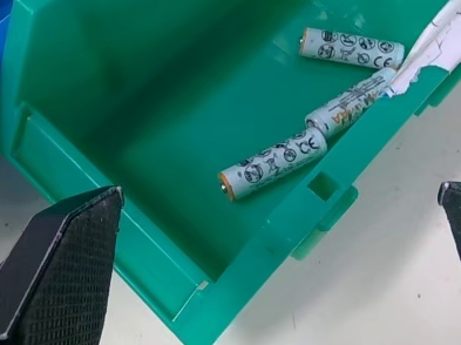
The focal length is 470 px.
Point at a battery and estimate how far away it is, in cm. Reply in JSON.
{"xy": [304, 148], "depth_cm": 20.9}
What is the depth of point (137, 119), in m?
0.224
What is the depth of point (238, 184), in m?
0.201
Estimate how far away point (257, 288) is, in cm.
13.0
